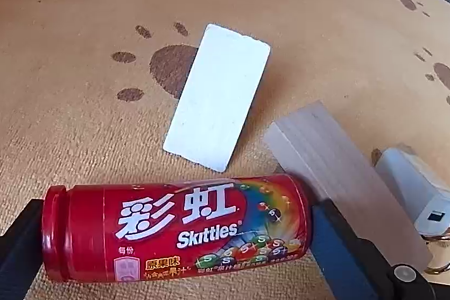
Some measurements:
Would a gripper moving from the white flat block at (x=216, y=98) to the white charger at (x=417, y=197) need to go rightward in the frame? Yes
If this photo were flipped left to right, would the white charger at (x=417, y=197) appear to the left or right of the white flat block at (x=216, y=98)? Left
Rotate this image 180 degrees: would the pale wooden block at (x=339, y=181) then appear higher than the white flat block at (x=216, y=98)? Yes
